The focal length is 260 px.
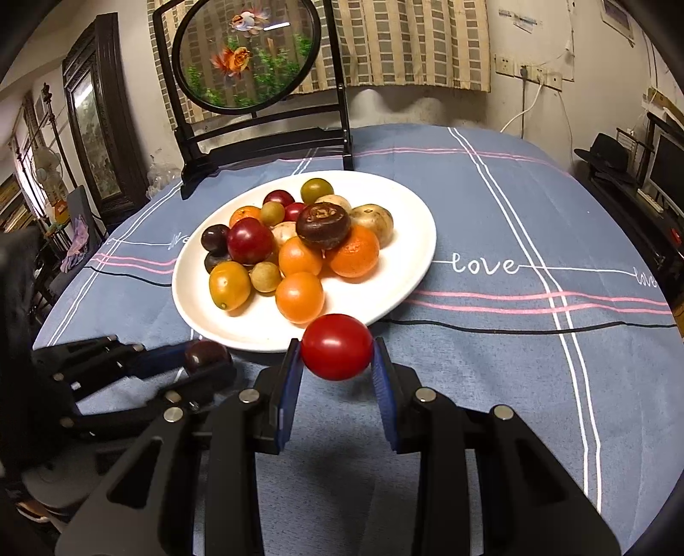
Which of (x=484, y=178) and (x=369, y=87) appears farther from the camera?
(x=369, y=87)

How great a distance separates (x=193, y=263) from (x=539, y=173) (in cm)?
51.9

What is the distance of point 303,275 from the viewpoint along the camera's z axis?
18.8 cm

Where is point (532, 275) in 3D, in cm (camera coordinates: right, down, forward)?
(17.3, -0.3, 18.9)

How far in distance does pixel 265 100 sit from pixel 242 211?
0.292m

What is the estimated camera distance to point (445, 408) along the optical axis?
2.70 inches

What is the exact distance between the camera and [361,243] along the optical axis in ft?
0.660

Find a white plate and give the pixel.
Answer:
(398, 274)

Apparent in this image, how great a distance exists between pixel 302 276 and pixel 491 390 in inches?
6.03

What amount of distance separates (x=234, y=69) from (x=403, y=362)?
1.746ft

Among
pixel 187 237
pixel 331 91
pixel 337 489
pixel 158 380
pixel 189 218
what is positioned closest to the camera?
pixel 337 489

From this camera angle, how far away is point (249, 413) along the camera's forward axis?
0.070m

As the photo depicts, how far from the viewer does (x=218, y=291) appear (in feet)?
0.636

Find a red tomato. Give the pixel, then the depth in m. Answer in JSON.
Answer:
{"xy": [337, 347], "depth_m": 0.105}

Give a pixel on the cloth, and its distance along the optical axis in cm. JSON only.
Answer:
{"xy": [513, 364], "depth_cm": 14.6}

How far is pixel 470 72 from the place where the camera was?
62.6cm

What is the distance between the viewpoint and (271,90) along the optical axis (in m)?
0.379

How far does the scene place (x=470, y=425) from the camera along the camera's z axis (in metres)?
0.066

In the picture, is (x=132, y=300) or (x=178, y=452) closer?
(x=178, y=452)

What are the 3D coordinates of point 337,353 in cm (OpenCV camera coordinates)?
(0.0, 3.0, 10.5)
